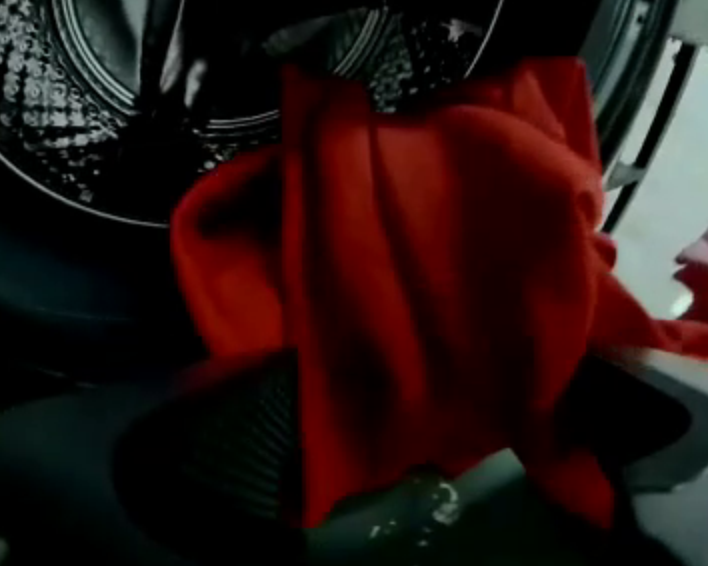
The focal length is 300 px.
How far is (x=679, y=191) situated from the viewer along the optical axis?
0.847 m

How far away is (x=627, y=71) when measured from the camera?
0.359 feet

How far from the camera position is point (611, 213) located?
692mm

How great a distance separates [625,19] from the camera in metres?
0.080

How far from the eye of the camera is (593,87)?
0.115 metres

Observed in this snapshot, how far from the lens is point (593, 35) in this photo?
0.089m

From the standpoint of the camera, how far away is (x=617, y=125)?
0.144m

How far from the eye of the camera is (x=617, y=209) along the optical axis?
0.662m

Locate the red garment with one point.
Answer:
[421, 277]
